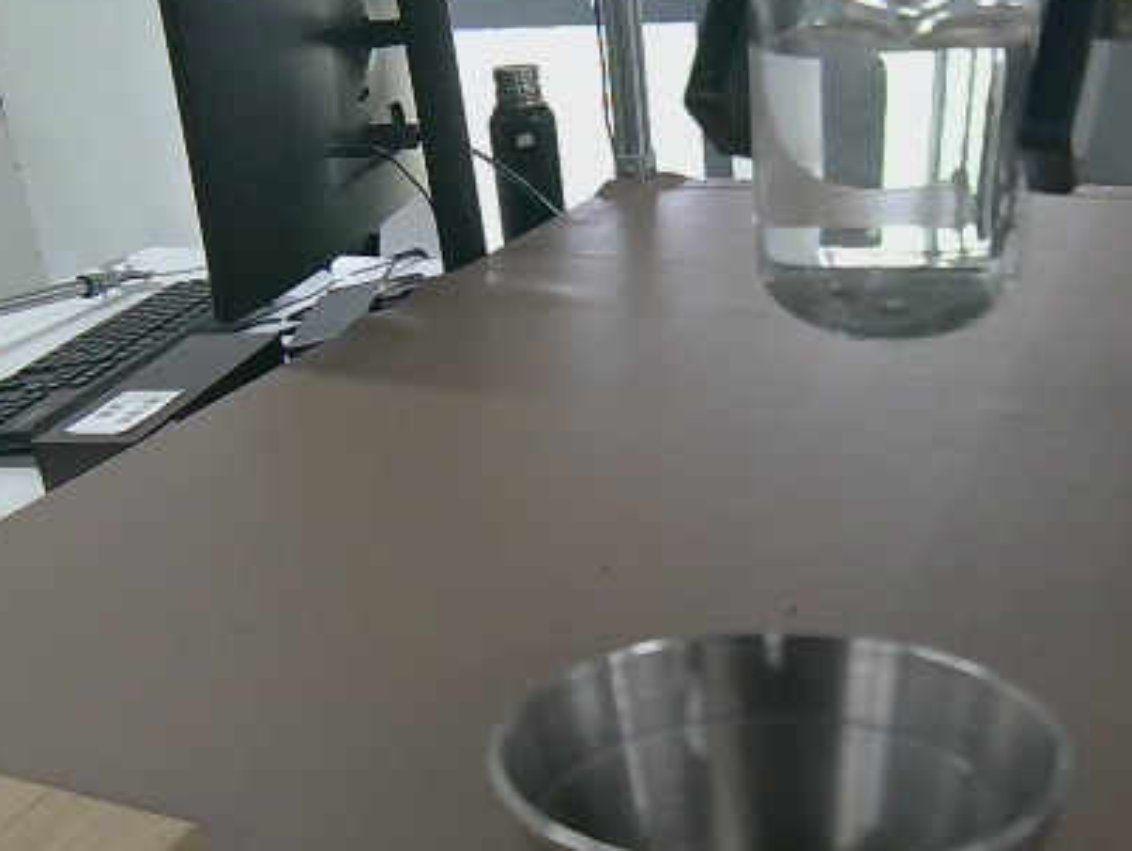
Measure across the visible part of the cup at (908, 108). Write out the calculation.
True size: about 4.4 cm
Endpoints: (750, 108), (1020, 108)
Size in the image = 1020 - 750 = 270 px
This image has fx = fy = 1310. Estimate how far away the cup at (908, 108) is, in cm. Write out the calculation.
Depth = focal length * true size / size in the image = 1310 * 4.4 / 270 = 21.3 cm
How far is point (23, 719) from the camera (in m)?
0.528
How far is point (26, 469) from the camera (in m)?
1.020
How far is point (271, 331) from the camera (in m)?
1.158
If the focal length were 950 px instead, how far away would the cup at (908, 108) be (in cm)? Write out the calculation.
Depth = focal length * true size / size in the image = 950 * 4.4 / 270 = 15.5 cm
